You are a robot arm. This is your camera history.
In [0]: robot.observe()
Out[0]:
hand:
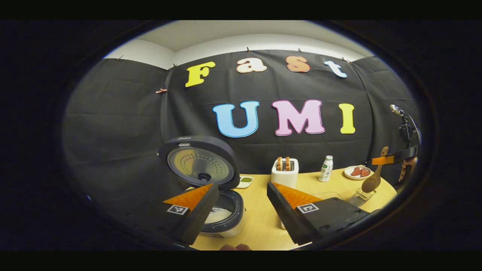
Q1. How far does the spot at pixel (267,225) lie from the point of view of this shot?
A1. Roughly 12.4 in.

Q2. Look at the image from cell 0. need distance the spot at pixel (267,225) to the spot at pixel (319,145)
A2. They're about 28.0 in apart.

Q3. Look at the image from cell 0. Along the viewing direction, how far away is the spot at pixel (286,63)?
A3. It's about 28.9 in away.

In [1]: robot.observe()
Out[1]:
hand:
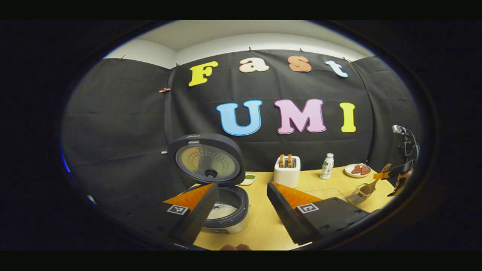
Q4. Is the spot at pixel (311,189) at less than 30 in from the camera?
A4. yep

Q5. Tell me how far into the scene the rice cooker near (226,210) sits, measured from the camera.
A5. The rice cooker near (226,210) sits about 14.7 in away.

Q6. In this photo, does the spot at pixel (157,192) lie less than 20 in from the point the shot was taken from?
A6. nope

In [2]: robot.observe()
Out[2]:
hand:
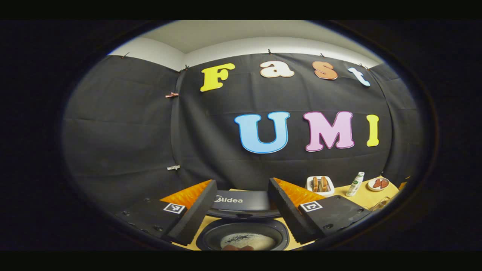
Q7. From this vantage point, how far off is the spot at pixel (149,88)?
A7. The camera is 25.5 in from the spot at pixel (149,88).

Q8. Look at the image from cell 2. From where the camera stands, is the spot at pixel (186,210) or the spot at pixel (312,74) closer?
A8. The spot at pixel (186,210), it seems.

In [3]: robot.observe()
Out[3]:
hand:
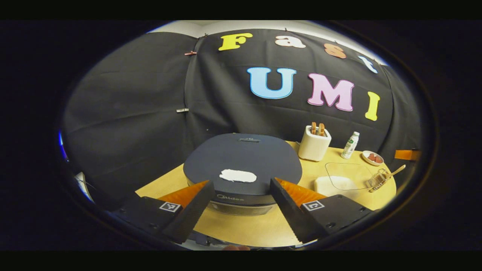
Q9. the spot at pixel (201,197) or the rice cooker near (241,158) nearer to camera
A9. Looks like the spot at pixel (201,197).

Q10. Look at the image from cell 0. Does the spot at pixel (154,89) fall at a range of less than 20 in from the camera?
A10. nope

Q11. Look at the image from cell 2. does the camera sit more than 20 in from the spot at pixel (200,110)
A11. yep

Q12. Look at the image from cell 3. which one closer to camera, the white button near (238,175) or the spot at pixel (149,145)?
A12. The white button near (238,175) is closer to the camera.

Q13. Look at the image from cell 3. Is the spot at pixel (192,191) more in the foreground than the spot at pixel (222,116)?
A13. yep

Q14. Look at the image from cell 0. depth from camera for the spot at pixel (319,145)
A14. Maybe 29.4 in.

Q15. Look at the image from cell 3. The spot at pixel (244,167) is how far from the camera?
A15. About 9.1 in from the camera.

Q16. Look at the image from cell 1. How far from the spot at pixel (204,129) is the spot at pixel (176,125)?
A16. 12.3 in or so.

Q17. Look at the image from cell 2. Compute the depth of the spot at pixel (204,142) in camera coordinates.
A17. Depth: 32.2 in.

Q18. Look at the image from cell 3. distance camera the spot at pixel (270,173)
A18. Its depth is about 8.4 in.

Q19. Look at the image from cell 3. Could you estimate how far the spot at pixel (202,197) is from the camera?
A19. Looks like 4.4 in.

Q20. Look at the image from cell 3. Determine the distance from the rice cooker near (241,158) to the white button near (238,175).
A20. About 2.4 in, straight-line.

